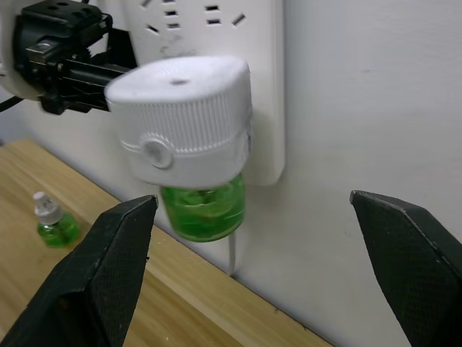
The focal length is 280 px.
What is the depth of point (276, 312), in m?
0.311
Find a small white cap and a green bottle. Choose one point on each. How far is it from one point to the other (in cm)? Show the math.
Small white cap: pixel (48, 211), depth ≈ 33.7 cm
Green bottle: pixel (58, 229), depth ≈ 35.0 cm
Difference in the image plane ≈ 2.5 cm
Depth difference = 35.0 - 33.7 = 1.3 cm
Total distance = √(difference in the image plane² + depth difference²) = √(2.5² + 1.3²) = 2.8 cm
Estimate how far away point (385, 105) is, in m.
0.162
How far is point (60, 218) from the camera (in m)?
0.349
